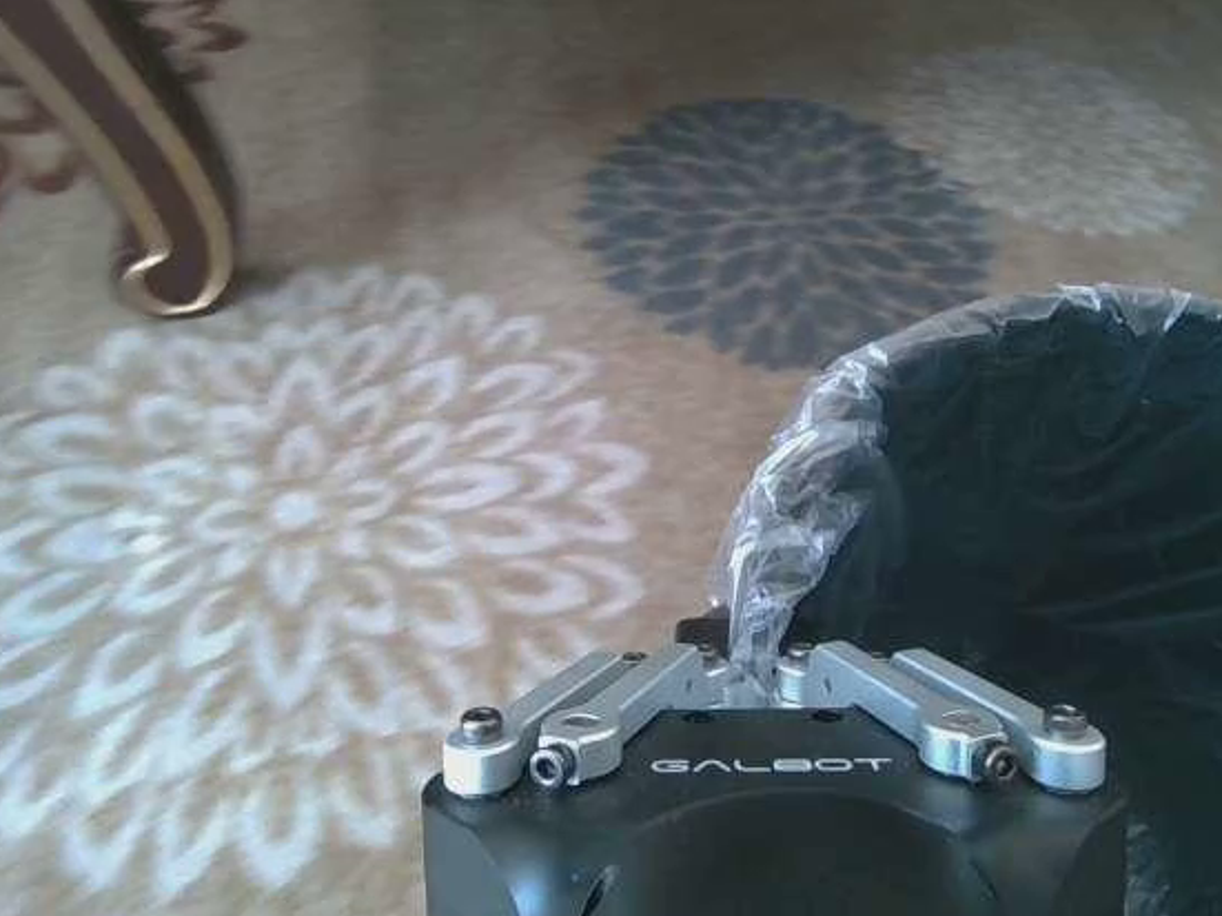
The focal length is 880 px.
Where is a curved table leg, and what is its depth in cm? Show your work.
Pixel: (140, 156)
Edge pixels: (56, 123), (167, 62)
Span in the image = sqrt((167 - 56)^2 + (123 - 62)^2) = 127 px
Real span: about 7.3 cm
Depth = focal length * real span / span in the image = 880 * 7.3 / 127 = 50.6 cm
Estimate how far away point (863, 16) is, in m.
1.032
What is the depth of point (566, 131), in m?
0.835
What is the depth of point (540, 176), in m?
0.792
